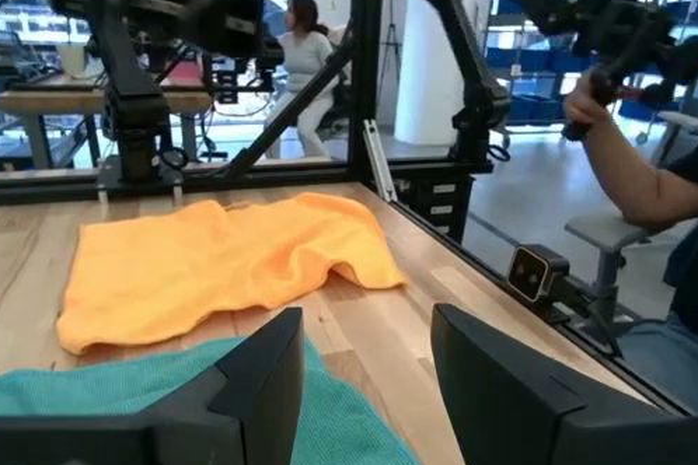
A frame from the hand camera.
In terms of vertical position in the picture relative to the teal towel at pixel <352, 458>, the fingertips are further up.
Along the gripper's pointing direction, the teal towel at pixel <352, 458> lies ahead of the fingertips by 0.111 metres.
